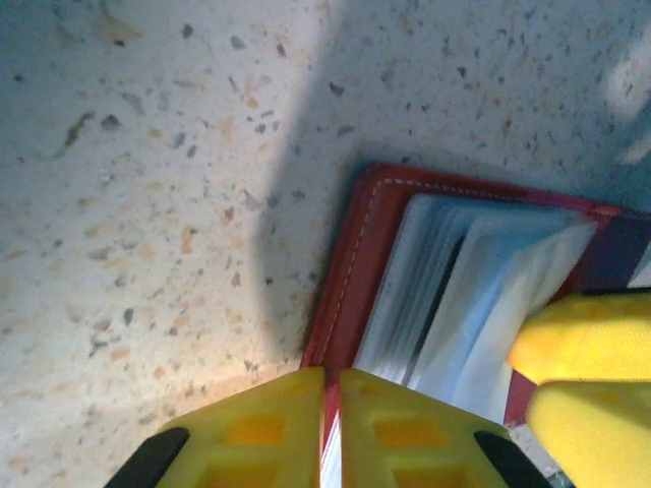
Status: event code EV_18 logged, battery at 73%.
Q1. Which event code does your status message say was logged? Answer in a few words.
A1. EV_18

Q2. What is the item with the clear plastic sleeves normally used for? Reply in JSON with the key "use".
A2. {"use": "holding cards"}

Q3. What's the depth to the surface at x=501, y=171? Use millimeters.
A3. 104 mm.

Q4. Tell me the distance from the viewpoint to the surface at x=416, y=432. Use millimeters.
A4. 70 mm.

Q5. Is the surface at x=524, y=401 more distant from the camera than 100 mm?
A5. Yep.

Q6. what is distance of the pockets @ x=458, y=295 to the camera
Use millimeters.
A6. 97 mm.

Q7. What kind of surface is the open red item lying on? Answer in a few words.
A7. On a speckled, pale stone-like surface

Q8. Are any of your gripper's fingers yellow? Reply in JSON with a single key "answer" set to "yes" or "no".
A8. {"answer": "yes"}

